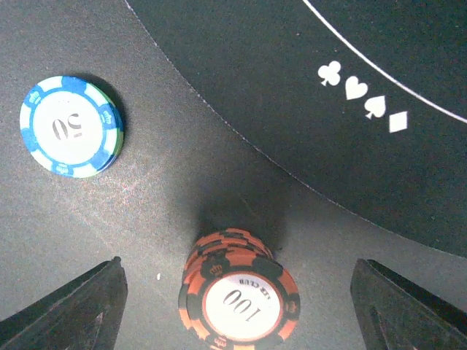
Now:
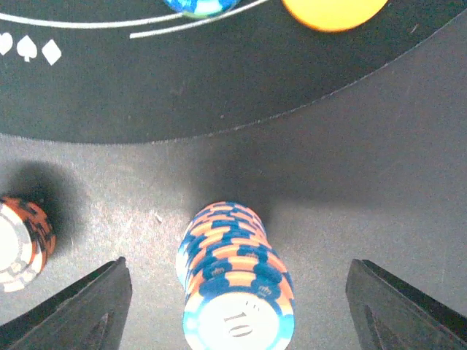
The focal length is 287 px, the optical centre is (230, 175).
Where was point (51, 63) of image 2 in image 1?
[391, 131]
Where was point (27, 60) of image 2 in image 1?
[369, 116]
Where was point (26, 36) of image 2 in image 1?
[382, 97]
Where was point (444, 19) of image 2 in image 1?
out of view
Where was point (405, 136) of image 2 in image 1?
out of view
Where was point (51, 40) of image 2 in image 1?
[405, 112]
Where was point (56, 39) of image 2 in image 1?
[410, 112]
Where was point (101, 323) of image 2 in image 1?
on the gripper
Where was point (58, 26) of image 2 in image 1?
[423, 102]
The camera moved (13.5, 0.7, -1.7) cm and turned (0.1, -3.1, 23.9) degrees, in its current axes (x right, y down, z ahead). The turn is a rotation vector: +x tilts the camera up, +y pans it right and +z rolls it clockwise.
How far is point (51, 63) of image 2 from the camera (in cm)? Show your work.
In image 1: (391, 131)
Lens distortion: small
With the camera's turn undone = (391, 131) rotated by (-0.1, 3.1, -23.9) degrees = (379, 64)
Parallax in x = 379 − 51 = 328 px
Pixels from centre = 379 − 230 = 149 px
Depth = (focal length × move right − pixels from centre × move ahead) / parallax = (287 × 13.5 − 149 × (-1.7)) / 328 = (3874.5 − (-253.3)) / 328 = 4127.8 / 328 = 12.6 cm
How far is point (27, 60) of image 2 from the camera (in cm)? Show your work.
In image 1: (369, 116)
Lens distortion: small
With the camera's turn undone = (369, 116) rotated by (-0.1, 3.1, -23.9) degrees = (351, 59)
Parallax in x = 351 − 27 = 324 px
Pixels from centre = 351 − 230 = 121 px
Depth = (focal length × move right − pixels from centre × move ahead) / parallax = (287 × 13.5 − 121 × (-1.7)) / 324 = (3874.5 − (-205.7)) / 324 = 4080.2 / 324 = 12.6 cm
